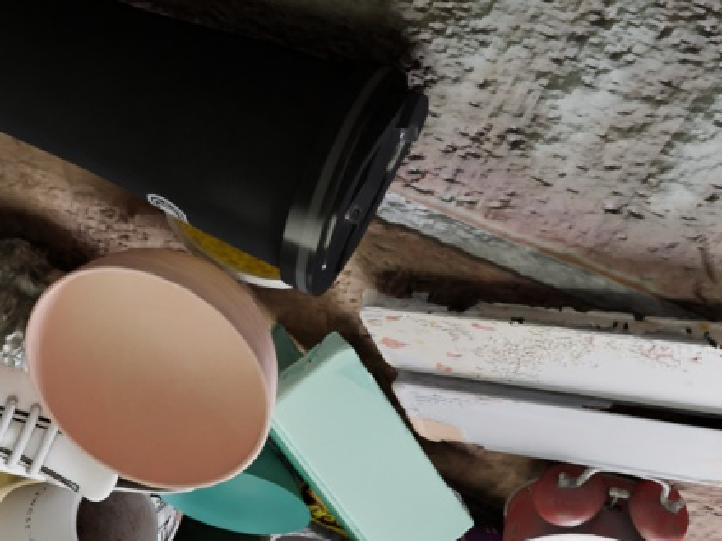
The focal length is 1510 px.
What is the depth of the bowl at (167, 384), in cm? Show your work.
Edges: (27, 368), (277, 368)
Actual size ≈ 14.6 cm
Size in the image = 277 − 27 = 250 px
Depth = focal length × actual size / size in the image = 1510 × 14.6 / 250 = 88.2 cm
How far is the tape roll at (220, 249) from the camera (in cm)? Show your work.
Edges: (167, 222), (291, 287)
Actual size ≈ 7.8 cm
Size in the image = √((291 − 167)² + (287 − 222)²) = 140 px
Depth = focal length × actual size / size in the image = 1510 × 7.8 / 140 = 84.1 cm
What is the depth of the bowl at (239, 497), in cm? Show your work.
Edges: (171, 506), (280, 452)
Actual size ≈ 9.2 cm
Size in the image = √((280 − 171)² + (506 − 452)²) = 122 px
Depth = focal length × actual size / size in the image = 1510 × 9.2 / 122 = 113.9 cm
